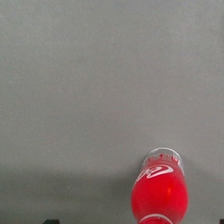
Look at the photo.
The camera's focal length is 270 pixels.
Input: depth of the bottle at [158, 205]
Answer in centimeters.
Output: Roughly 19.1cm from the viewpoint.
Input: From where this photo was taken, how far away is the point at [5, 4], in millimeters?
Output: About 361mm from the camera.
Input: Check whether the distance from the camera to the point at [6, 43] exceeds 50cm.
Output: no
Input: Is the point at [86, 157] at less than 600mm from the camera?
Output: yes
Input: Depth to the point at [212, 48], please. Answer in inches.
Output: 12.4in or so.
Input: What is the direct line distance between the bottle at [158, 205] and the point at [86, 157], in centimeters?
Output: Roughly 18.0cm in a straight line.
